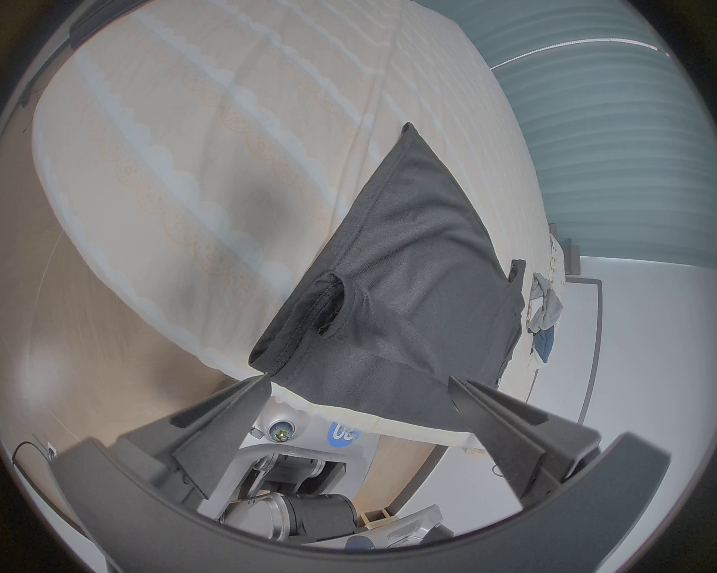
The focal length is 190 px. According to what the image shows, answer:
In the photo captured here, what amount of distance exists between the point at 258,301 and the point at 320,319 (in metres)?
0.04

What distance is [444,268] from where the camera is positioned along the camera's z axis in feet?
0.72

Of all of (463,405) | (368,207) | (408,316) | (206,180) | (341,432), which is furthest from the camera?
(341,432)

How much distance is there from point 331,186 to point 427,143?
161 mm

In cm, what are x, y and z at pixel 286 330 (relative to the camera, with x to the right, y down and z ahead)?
(-4.9, 3.0, 12.7)

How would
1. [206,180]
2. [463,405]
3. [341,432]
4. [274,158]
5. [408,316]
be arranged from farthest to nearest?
[341,432]
[408,316]
[274,158]
[206,180]
[463,405]

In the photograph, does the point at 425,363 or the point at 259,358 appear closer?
the point at 259,358

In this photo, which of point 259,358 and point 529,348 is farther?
point 529,348

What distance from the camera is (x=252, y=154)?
4.19 inches

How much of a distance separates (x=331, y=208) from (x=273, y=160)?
56mm

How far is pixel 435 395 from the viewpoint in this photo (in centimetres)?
24.1

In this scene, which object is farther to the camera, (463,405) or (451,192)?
(451,192)

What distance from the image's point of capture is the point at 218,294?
0.11 metres

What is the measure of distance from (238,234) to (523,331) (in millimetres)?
868

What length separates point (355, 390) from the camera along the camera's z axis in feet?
0.54

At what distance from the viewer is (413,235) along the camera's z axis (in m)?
0.19

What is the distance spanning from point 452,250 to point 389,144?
14.4 cm

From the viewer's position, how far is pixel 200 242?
97 mm

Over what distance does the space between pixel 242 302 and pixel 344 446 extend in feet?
1.49

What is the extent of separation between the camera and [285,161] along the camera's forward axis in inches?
4.72

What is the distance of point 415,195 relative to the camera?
18.4 cm

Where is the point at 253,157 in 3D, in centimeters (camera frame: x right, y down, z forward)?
(-7.1, -8.8, 10.7)

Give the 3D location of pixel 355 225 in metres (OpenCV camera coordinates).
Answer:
(-0.002, -0.049, 0.150)
